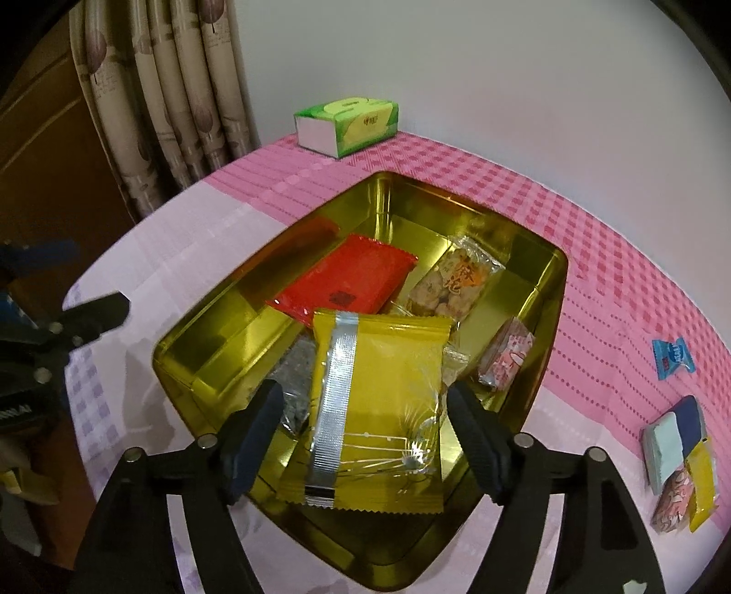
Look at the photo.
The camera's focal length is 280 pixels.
Camera-to-spot at (191, 370) range?
It's roughly 0.160 m from the lens.
Camera-to-dark packet at (292, 389) range?
It's roughly 0.140 m from the lens.
Camera-to-spot at (353, 158) range?
It's roughly 0.346 m from the lens.
